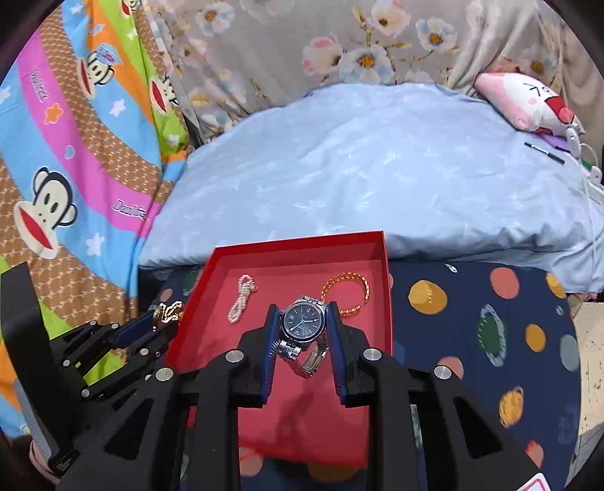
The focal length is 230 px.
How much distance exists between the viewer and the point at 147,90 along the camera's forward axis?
1.862ft

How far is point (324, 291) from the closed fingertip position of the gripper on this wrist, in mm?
154

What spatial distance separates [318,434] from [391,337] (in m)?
0.116

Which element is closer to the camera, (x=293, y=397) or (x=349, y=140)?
(x=293, y=397)

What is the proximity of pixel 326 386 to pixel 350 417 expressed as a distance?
4.1 centimetres

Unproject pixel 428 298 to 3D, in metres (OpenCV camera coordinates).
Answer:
(0.142, 0.050, 0.236)

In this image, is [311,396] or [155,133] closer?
[311,396]

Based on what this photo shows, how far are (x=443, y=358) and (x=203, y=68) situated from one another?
3.862 ft

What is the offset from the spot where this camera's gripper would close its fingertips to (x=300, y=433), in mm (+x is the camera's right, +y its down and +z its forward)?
(-4, 134, 46)

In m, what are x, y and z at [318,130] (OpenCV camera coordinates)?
(0.043, -0.347, 0.594)

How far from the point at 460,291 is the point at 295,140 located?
542 mm

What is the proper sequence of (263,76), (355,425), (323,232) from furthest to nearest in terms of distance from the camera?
(263,76) > (323,232) > (355,425)

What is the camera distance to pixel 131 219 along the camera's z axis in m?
0.461

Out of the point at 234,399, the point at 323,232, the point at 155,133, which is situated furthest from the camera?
the point at 155,133

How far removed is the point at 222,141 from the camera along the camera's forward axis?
779 millimetres

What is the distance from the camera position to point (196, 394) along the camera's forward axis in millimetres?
60

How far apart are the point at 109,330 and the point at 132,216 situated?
449 millimetres

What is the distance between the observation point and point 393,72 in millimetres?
667

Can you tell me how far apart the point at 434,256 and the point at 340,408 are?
0.687 feet

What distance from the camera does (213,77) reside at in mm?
739

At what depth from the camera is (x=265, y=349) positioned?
3.24 inches

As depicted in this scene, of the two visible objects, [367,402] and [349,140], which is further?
[349,140]

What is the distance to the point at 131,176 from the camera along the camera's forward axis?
506 millimetres

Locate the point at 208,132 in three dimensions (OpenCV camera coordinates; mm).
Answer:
(-454, -589, 952)

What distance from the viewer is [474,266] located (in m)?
0.241

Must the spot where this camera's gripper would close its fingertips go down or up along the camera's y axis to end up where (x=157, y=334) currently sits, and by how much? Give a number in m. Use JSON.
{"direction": "down", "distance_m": 0.028}

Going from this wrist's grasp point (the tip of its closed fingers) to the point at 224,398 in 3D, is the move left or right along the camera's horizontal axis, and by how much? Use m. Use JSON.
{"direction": "left", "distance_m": 0.023}
